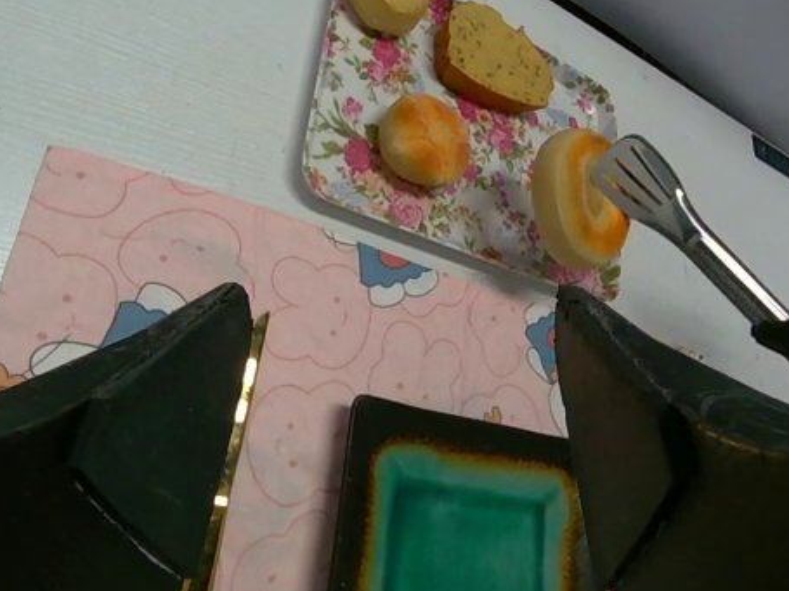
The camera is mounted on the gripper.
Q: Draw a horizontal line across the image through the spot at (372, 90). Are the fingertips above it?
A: No.
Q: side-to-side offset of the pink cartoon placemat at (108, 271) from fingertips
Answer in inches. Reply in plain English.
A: The left/right displacement of the pink cartoon placemat at (108, 271) relative to the tool tip is 6.2 inches left.
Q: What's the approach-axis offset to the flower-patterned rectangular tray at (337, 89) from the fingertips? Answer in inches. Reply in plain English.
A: The gripper's remaining advance to be level with the flower-patterned rectangular tray at (337, 89) is 11.3 inches.
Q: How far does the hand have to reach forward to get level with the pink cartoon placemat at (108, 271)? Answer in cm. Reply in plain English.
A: In the gripper's forward direction, the gap from the tips to the pink cartoon placemat at (108, 271) measures 12.0 centimetres.
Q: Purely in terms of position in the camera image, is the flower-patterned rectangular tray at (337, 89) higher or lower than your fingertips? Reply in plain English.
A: The flower-patterned rectangular tray at (337, 89) is higher in the camera image.
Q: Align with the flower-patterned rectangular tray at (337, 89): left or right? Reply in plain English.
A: To bring the tool in line with the flower-patterned rectangular tray at (337, 89), nudge it left.
